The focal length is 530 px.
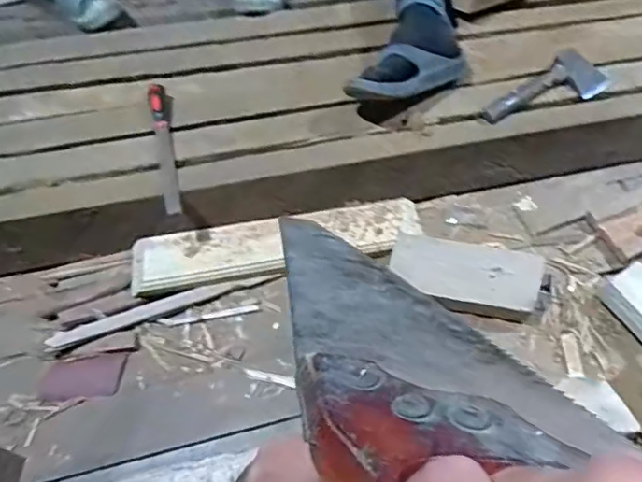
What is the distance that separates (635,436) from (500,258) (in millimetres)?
336

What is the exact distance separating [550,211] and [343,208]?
1.254ft

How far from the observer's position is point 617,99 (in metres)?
0.950

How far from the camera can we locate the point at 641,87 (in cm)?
94.0

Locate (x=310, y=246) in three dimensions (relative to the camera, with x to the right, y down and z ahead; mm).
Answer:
(-4, 5, 444)

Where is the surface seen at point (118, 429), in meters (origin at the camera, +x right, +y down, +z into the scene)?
(-0.279, 0.274, 0.832)

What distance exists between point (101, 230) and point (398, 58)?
57.4 cm

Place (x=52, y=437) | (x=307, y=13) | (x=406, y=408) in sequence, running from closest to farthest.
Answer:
(x=406, y=408) < (x=52, y=437) < (x=307, y=13)

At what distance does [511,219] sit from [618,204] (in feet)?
0.662

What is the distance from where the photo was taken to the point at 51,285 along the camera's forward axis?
3.289 ft

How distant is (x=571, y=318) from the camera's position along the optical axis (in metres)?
0.809

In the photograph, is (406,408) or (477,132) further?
(477,132)

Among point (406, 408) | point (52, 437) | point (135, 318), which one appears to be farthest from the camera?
point (135, 318)

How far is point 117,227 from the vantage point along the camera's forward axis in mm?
990

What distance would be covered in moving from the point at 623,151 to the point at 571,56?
0.209m

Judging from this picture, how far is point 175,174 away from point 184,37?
402mm

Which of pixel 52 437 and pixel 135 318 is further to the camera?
pixel 135 318

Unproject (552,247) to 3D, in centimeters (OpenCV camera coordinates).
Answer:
(42.0, 1.0, 89.8)

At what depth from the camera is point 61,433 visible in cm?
82.9

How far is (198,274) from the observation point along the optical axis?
3.070ft

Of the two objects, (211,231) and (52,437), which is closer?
(52,437)

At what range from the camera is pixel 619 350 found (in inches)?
30.10

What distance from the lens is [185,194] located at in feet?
3.046
